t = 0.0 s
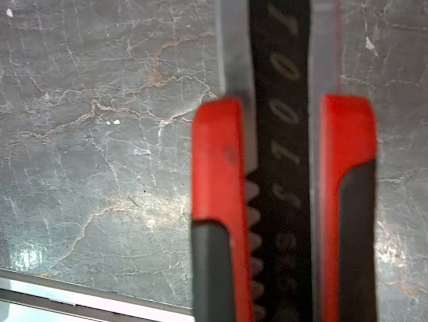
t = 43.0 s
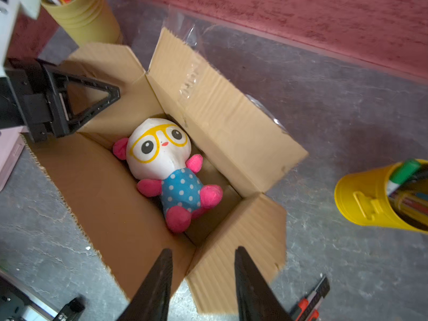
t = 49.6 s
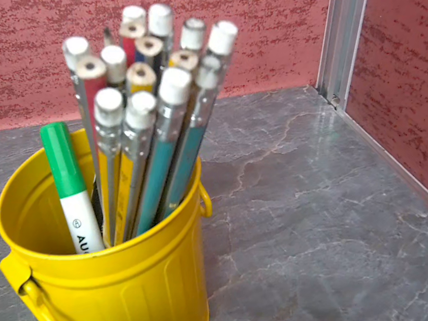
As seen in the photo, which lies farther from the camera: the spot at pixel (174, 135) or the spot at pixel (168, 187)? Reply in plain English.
The spot at pixel (168, 187).

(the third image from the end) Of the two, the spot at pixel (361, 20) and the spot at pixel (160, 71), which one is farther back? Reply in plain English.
The spot at pixel (160, 71) is further away.

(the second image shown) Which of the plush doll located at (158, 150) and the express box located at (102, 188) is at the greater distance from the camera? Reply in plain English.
Farther: the plush doll

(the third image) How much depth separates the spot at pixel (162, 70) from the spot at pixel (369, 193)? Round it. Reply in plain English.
That's about 9 in.

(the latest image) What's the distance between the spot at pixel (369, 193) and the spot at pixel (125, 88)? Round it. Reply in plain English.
11 in

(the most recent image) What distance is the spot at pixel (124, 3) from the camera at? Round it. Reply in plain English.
Around 16 in.

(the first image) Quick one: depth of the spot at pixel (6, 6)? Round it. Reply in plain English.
I'd estimate 11 in.

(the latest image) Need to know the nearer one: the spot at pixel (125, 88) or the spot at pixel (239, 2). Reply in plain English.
It looks like the spot at pixel (125, 88) is nearer.

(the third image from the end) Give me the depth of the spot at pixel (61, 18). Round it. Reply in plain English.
I'd say 10 in.

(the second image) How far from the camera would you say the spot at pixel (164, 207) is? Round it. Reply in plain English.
Roughly 12 in from the viewpoint.

